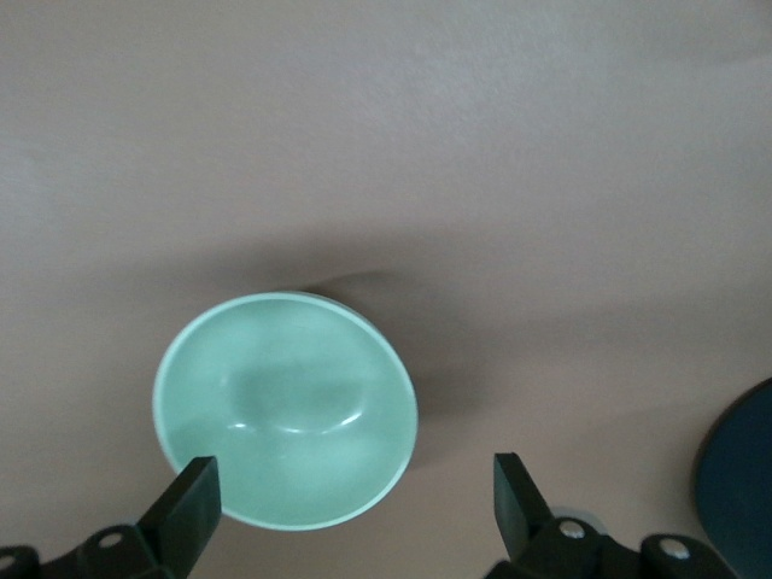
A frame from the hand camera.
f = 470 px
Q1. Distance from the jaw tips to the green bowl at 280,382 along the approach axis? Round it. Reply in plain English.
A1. 0.12 m forward.

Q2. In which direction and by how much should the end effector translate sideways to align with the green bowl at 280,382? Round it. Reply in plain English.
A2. Estimate: 0.05 m left.

